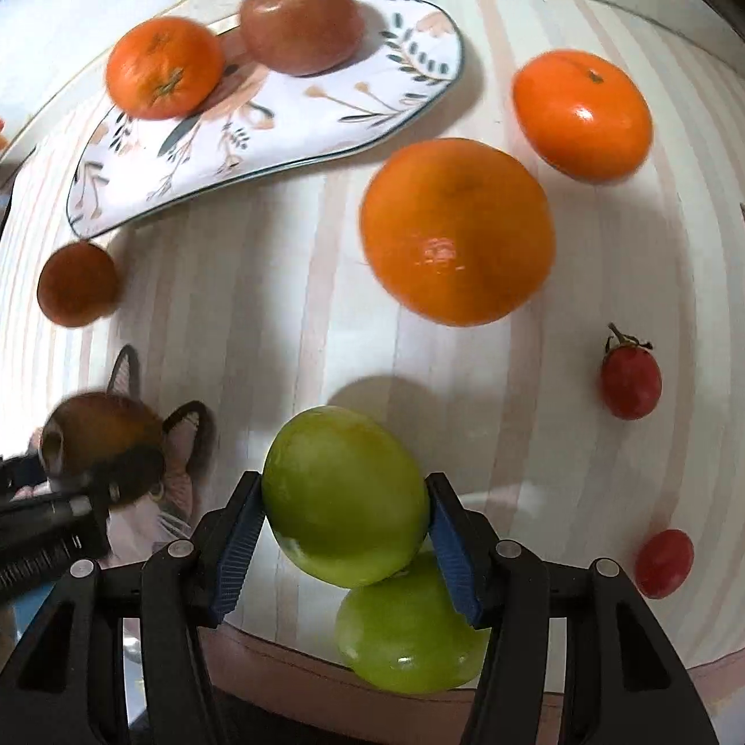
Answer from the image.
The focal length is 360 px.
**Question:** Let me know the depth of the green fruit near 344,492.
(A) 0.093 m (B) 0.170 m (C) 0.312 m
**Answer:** A

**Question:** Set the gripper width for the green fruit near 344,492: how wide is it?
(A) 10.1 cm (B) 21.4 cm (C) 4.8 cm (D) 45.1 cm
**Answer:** C

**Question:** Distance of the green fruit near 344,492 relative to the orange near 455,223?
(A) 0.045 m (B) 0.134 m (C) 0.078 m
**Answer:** C

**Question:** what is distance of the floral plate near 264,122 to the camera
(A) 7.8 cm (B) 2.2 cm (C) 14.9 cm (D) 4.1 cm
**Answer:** C

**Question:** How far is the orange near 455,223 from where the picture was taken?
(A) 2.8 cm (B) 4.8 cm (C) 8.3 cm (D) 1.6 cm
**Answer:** C

